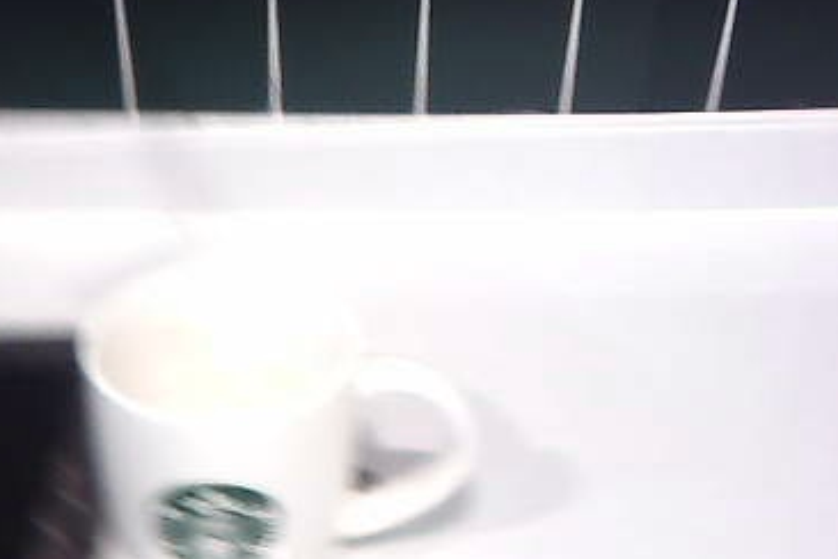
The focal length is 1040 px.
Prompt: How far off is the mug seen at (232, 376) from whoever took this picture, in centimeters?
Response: It's 36.3 cm away.

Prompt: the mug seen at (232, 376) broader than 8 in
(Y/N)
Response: N

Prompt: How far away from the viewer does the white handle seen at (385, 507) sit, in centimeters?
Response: 35.9 cm.

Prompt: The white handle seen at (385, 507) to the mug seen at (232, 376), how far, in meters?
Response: Best guess: 0.070 m.

